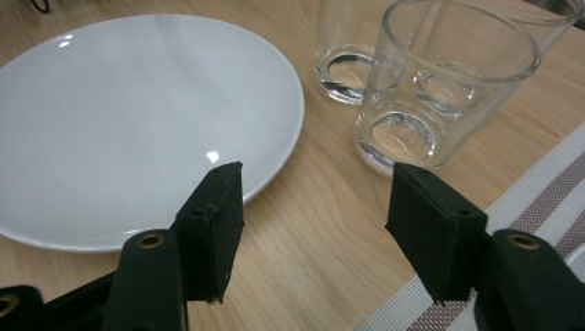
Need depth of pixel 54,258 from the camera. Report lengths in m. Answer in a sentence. Pixel 54,258 lies at roughly 0.152m from the camera.
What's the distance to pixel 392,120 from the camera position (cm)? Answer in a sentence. In this image, the depth of pixel 392,120 is roughly 15.9cm.
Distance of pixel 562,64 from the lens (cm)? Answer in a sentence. The z-distance from the camera to pixel 562,64 is 28.2cm.
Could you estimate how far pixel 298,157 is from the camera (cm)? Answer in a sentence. Looking through the camera, pixel 298,157 is about 19.8cm away.
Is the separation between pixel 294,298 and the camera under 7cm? no
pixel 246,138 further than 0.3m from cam no
